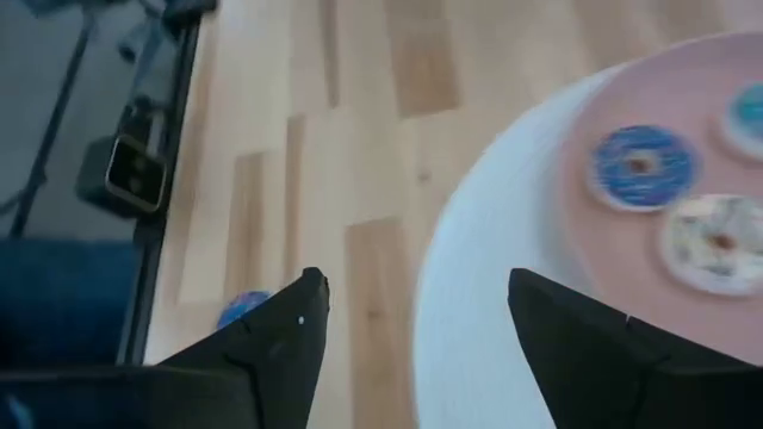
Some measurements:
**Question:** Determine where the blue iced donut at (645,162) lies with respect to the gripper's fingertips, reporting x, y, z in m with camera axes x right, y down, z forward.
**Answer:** [0.130, -0.048, 0.092]

